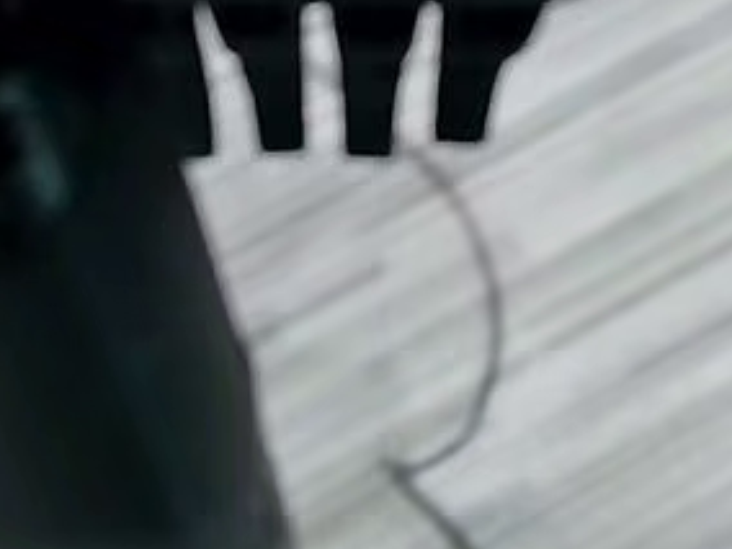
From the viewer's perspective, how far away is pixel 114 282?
79mm

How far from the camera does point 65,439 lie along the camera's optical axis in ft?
0.270

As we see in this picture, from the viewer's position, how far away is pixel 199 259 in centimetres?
9.0

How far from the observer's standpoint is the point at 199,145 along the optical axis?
10.1 centimetres

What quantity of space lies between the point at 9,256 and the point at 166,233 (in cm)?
1.7

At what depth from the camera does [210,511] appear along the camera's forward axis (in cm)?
9.9

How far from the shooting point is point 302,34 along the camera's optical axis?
0.288ft

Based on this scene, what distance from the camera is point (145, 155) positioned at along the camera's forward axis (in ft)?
0.261

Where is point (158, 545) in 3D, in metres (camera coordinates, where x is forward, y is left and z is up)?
(0.095, 0.024, -0.031)

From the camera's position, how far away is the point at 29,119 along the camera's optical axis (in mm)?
69

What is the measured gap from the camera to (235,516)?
0.103 meters

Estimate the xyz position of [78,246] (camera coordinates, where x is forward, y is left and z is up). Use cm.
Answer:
(7.4, 2.7, 0.3)

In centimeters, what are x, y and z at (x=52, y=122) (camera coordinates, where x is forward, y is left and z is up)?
(7.1, 2.9, 1.4)
